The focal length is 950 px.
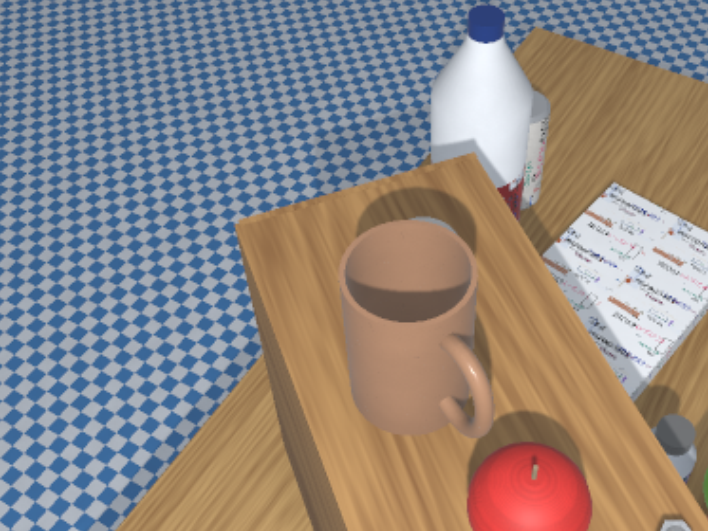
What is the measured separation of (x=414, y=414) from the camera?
516 mm

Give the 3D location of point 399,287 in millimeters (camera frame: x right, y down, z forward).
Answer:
(26, 12, 538)

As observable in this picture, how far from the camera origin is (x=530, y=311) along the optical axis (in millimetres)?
584

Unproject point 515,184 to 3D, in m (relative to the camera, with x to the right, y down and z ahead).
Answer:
(0.147, -0.074, 0.864)

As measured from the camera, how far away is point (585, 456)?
51.9 cm

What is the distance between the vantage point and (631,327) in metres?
0.90

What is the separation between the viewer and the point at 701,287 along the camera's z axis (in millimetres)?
924

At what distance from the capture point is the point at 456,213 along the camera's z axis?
640 mm

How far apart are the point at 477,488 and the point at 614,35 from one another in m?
2.16

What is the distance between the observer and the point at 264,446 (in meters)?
0.87

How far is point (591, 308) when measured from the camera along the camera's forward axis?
0.92m
